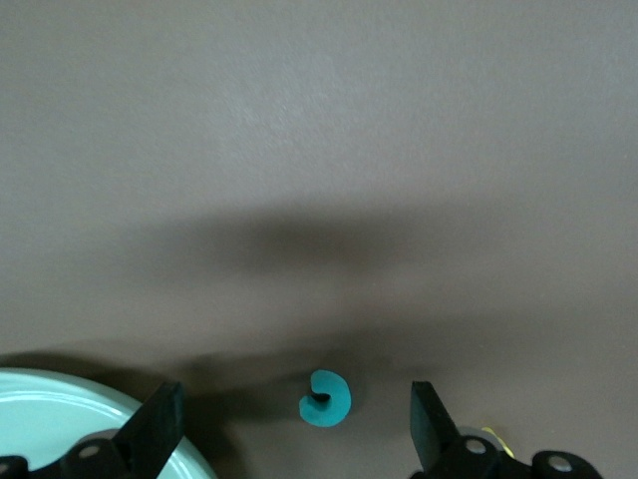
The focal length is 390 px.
1. Could you tell me the side and height adjustment to line the gripper up with the green plate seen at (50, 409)? A rough figure will do.
left by 11 centimeters / down by 1 centimeter
